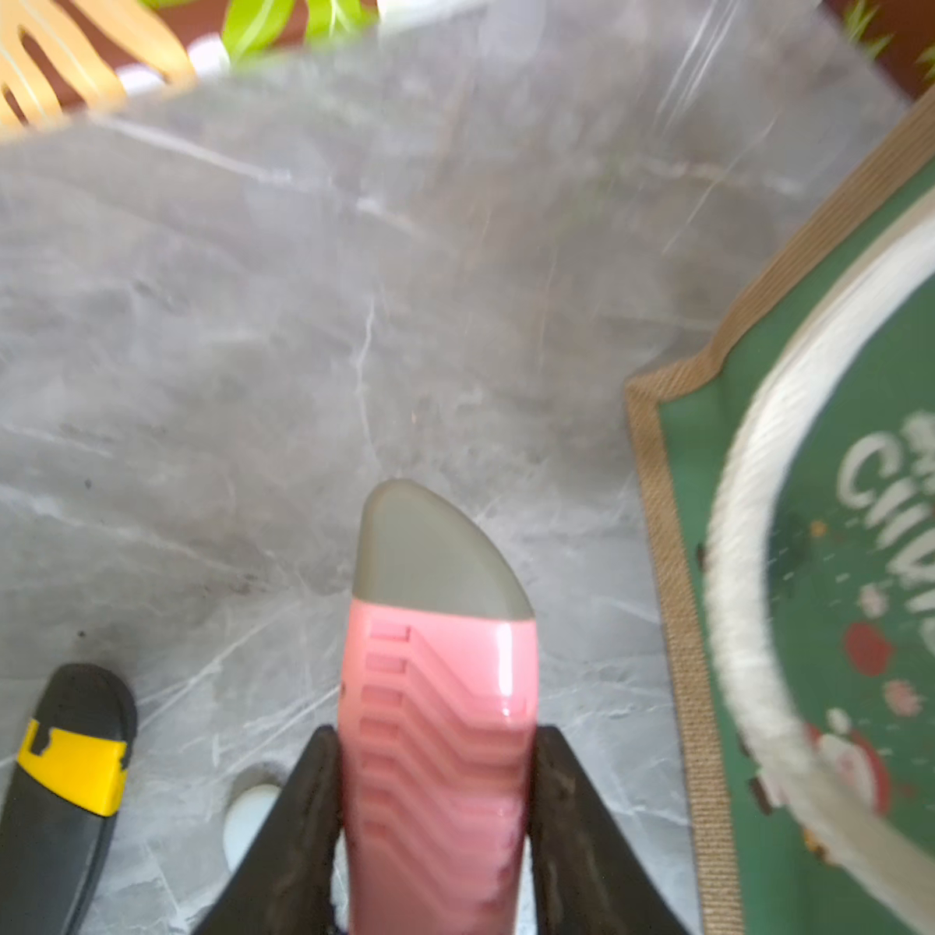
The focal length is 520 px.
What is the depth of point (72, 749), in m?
0.195
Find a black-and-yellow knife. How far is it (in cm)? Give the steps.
Pixel: (54, 832)
Edges: (7, 792), (113, 823)
Apparent span = sqrt((113 - 7)**2 + (823 - 792)**2) = 110 px
Physical span ~ 4.0 cm
Depth = focal length * physical span / apparent span = 520 * 4.0 / 110 = 18.9 cm
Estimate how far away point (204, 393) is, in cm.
26.0
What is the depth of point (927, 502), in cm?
13.7
